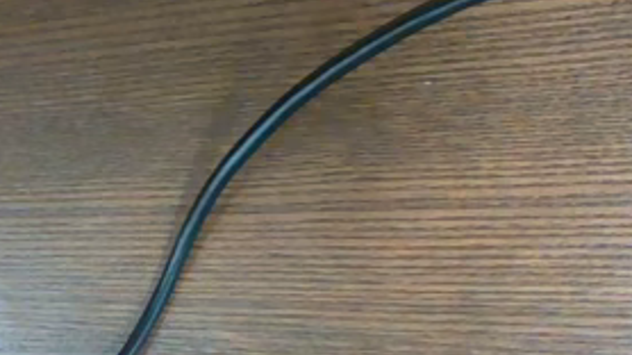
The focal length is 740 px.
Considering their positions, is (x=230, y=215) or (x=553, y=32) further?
(x=230, y=215)

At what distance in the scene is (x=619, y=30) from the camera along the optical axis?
16.4cm

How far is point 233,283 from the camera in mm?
200

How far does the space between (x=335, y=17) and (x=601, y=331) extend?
0.099 m

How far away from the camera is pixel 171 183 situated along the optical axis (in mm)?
202

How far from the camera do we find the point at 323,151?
0.618 ft

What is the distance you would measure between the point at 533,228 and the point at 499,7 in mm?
52

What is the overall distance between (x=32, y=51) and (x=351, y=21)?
0.094 m

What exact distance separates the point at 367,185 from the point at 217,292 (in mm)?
52

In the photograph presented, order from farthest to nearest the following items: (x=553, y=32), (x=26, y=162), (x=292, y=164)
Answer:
(x=26, y=162) > (x=292, y=164) > (x=553, y=32)

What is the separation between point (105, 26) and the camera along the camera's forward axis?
0.203m

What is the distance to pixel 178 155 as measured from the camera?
0.201 m

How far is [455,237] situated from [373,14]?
5.8 cm

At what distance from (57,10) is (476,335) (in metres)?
0.143

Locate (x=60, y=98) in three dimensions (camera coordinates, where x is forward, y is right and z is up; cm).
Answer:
(21.0, -7.3, 2.2)

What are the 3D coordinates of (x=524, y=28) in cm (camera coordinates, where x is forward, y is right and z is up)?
(17.0, 4.8, 3.4)

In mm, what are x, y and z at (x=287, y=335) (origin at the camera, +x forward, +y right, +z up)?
(197, -8, -42)

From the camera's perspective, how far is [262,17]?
189 mm

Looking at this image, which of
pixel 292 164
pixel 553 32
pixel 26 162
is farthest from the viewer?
pixel 26 162

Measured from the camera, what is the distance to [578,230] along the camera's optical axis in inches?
6.76

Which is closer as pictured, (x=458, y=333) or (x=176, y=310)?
(x=458, y=333)

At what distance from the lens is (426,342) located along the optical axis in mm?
186

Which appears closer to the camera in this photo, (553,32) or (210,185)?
(553,32)
